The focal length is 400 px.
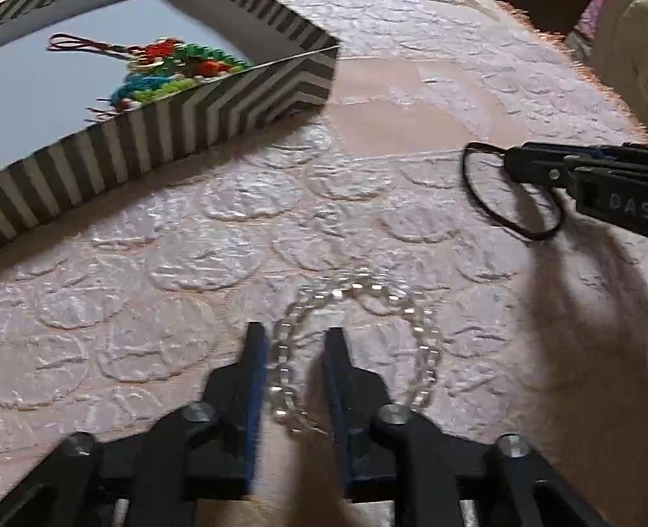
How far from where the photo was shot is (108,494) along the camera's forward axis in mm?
61

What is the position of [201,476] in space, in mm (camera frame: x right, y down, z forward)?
(-22, 40, 64)

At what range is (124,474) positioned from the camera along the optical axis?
2.46 inches

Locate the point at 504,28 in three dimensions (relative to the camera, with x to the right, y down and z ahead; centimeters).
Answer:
(20.8, -25.7, 35.1)

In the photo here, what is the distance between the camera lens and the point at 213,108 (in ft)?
0.504

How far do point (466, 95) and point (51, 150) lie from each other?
0.245 meters

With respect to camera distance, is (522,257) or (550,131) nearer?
(522,257)

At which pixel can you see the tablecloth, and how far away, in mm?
(144, 340), 121 mm

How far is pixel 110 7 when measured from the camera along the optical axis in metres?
0.240

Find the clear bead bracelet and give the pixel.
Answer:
[354,340]

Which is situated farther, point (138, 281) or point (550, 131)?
point (550, 131)

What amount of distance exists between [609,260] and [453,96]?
5.64 inches

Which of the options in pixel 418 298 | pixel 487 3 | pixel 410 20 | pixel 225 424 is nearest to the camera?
pixel 225 424

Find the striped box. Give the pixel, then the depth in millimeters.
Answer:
(144, 142), 143 millimeters

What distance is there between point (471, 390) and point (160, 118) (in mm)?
157

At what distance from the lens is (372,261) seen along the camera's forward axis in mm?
154

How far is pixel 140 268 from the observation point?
0.440 ft

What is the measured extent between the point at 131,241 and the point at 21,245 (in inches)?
2.00

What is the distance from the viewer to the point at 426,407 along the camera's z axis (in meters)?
0.127

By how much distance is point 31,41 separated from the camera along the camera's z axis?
0.671 ft
